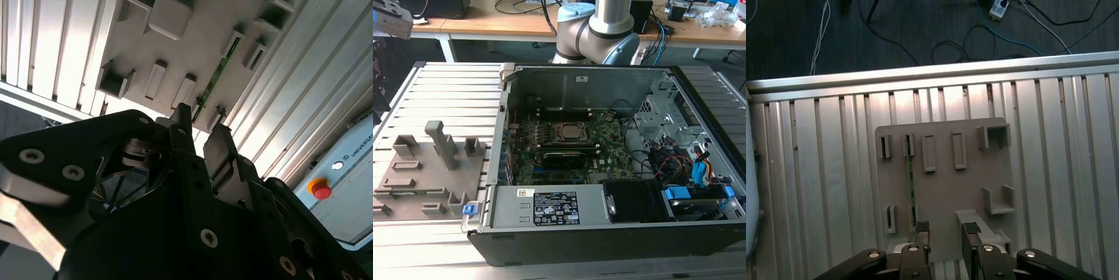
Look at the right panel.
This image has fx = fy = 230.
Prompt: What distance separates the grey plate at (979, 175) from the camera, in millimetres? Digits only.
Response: 363

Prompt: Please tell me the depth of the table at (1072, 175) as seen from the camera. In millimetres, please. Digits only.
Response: 373

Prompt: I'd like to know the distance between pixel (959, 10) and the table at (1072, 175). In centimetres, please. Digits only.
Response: 115.5

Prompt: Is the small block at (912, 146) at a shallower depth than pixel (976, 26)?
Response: Yes

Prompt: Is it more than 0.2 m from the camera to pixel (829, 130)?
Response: Yes

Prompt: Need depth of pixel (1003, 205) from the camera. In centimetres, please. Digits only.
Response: 34.4

